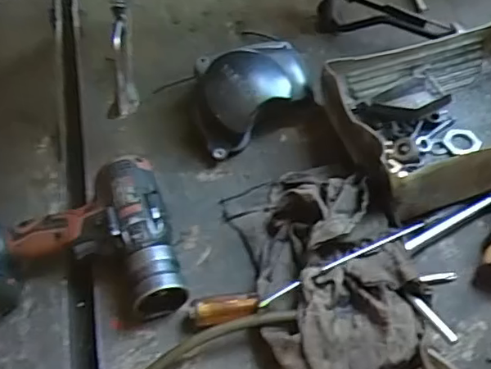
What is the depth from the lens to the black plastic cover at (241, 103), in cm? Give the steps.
Edges: (194, 114), (309, 83)
Actual size parallel to the image plane ≈ 14.6 cm
Size in pixels = √((309 - 194)² + (114 - 83)²) = 119 px
Focal length ≈ 560 px
Depth = focal length · actual size / size in pixels = 560 · 14.6 / 119 = 68.7 cm
